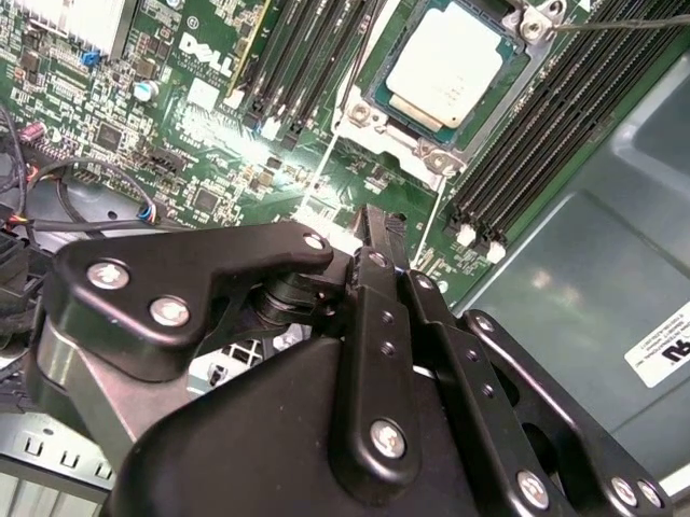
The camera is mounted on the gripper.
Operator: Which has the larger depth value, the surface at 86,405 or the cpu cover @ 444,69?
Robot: The cpu cover @ 444,69.
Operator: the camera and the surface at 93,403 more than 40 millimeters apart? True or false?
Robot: True.
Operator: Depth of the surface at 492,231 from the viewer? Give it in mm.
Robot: 229 millimeters.
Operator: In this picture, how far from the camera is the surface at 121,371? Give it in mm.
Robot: 67 millimeters.
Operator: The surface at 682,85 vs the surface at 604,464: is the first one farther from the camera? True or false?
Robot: True.
